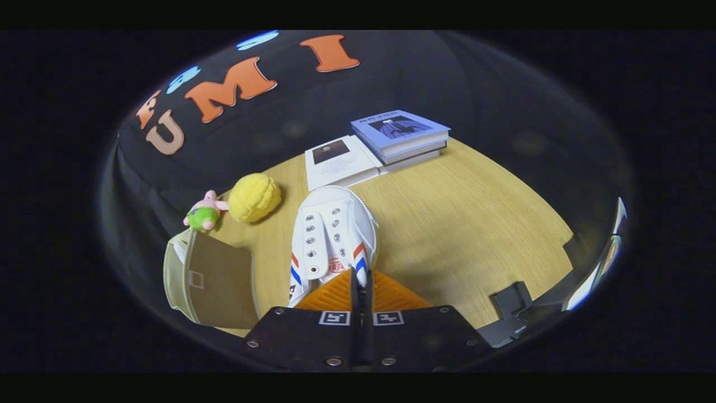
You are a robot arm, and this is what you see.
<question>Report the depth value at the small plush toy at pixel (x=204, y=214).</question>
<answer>42.6 cm</answer>
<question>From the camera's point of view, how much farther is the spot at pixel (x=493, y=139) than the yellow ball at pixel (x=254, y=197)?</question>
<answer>35.7 cm</answer>
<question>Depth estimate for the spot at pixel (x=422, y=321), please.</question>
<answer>6.3 cm</answer>
